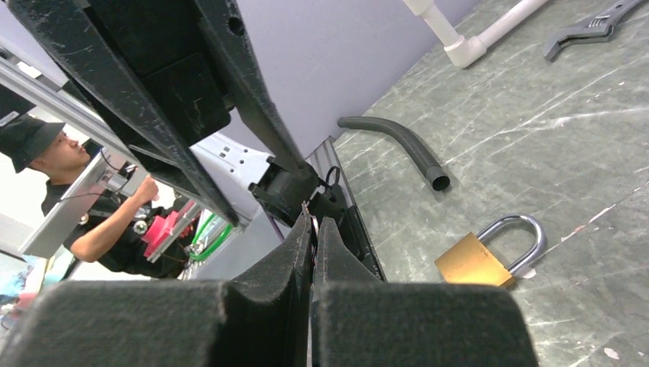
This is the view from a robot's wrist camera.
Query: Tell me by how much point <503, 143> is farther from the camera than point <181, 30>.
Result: By about 22.8 centimetres.
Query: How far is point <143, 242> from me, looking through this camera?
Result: About 142.1 centimetres from the camera.
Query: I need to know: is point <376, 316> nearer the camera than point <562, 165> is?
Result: Yes.
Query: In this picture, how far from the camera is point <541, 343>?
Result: Around 25.2 centimetres.
